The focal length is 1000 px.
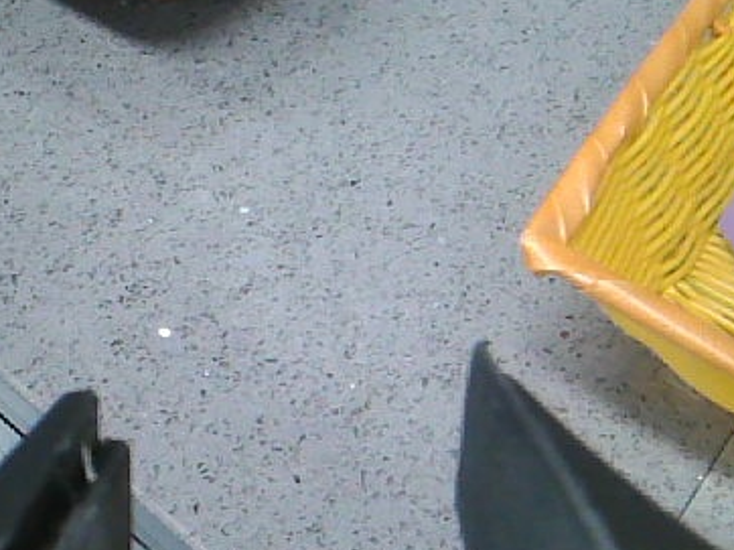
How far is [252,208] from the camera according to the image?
405 mm

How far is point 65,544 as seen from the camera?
84 mm

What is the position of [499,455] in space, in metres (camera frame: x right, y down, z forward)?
(0.012, 0.017, 0.098)

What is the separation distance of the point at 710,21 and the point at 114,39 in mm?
259

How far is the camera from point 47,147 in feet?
1.381

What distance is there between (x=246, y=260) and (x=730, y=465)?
0.599ft

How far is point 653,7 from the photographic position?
0.471m

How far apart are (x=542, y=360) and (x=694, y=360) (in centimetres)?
8.4

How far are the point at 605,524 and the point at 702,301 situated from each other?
294 millimetres

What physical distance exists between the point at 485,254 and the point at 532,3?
0.147m

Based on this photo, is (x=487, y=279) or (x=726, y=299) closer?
(x=726, y=299)

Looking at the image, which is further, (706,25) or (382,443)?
(706,25)

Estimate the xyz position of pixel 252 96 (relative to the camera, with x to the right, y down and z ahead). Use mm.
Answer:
(-51, -79, 438)

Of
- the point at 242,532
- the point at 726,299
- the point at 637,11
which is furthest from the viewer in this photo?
the point at 637,11

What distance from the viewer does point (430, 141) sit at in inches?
16.74

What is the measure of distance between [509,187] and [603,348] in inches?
3.04

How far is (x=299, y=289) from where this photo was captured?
1.259 ft

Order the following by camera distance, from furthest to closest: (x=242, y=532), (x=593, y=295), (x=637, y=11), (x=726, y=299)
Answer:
(x=637, y=11) > (x=726, y=299) > (x=242, y=532) > (x=593, y=295)

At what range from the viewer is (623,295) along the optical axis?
0.285 meters

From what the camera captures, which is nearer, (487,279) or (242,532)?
(242,532)

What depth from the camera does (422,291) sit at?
38.4 centimetres

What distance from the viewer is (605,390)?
363 millimetres

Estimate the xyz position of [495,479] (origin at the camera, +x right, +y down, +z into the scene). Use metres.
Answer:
(0.012, 0.019, 0.096)
